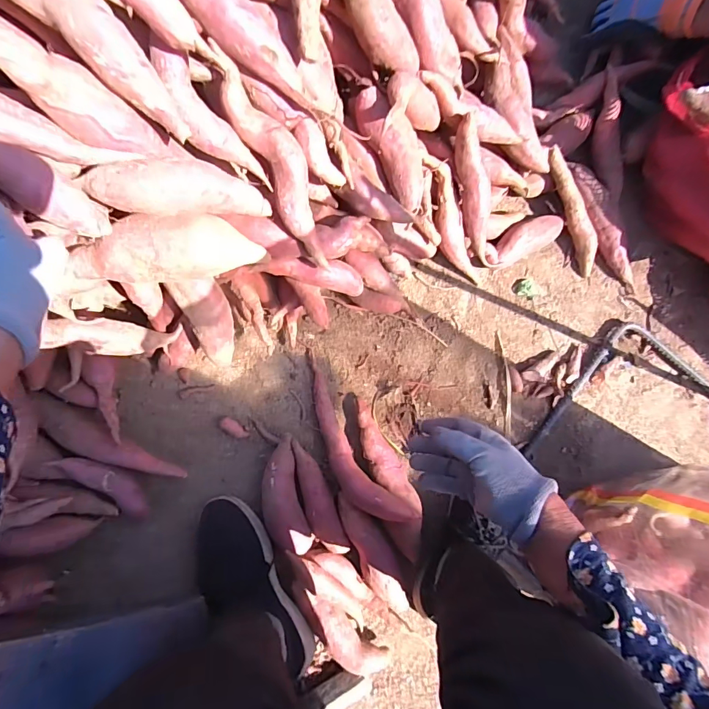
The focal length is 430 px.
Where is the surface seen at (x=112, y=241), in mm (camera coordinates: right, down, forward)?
(-218, -102, 384)

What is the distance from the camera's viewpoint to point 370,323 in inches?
24.54

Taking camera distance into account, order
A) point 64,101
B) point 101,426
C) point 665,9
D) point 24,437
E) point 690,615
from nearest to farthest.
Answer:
1. point 64,101
2. point 690,615
3. point 24,437
4. point 101,426
5. point 665,9

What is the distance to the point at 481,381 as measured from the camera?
0.643 meters

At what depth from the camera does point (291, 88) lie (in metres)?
0.386

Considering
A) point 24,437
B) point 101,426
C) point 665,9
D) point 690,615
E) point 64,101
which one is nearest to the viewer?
point 64,101

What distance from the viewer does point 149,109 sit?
34.5 centimetres

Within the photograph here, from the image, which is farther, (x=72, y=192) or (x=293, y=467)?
(x=293, y=467)

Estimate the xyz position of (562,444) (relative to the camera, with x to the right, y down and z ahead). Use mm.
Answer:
(318, 137, 651)

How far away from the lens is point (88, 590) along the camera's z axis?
55.5cm

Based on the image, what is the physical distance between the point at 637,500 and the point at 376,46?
562mm

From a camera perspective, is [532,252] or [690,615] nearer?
[690,615]

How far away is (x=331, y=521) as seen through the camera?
0.578 meters

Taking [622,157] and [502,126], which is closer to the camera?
[502,126]

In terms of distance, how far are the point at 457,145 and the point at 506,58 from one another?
147 mm

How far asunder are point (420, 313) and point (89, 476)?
0.490 metres

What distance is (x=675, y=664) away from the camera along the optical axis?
278mm

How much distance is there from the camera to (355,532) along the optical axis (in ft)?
1.885

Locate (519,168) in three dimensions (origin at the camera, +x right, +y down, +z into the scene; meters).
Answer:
(0.247, -0.279, 0.638)

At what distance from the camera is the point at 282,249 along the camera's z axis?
0.476m

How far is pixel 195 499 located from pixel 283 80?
1.683 feet

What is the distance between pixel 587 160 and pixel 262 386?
2.061 ft

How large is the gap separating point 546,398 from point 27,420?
26.54 inches
